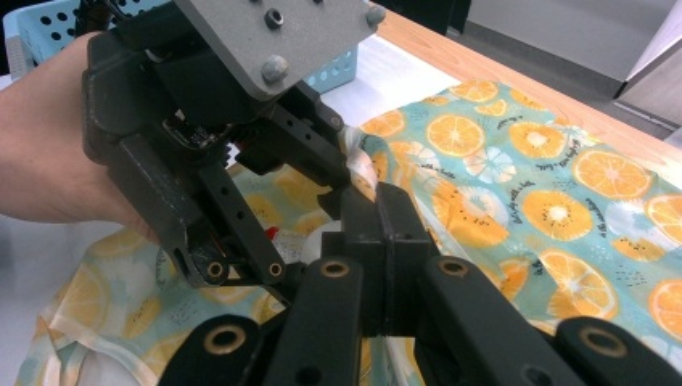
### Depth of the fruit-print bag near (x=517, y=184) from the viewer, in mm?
280mm

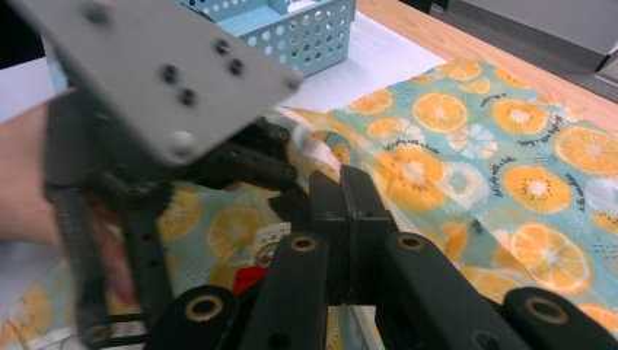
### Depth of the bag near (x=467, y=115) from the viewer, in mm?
303mm

